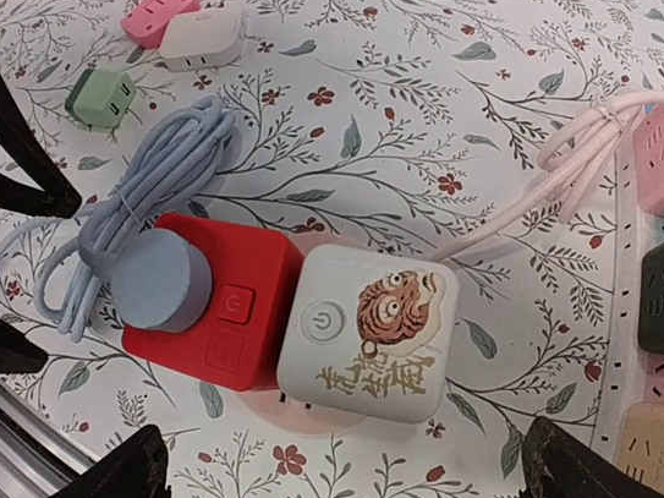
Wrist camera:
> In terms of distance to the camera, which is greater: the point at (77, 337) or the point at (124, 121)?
I'd go with the point at (124, 121).
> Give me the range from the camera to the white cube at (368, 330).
13.6 centimeters or so.
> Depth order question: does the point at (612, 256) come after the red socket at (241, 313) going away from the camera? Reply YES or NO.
YES
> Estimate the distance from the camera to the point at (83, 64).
The camera is 31.0 centimeters from the point at (83, 64).
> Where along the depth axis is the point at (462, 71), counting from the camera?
It's roughly 26.8 centimeters from the lens.
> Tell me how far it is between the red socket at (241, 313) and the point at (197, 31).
approx 24.9 centimeters
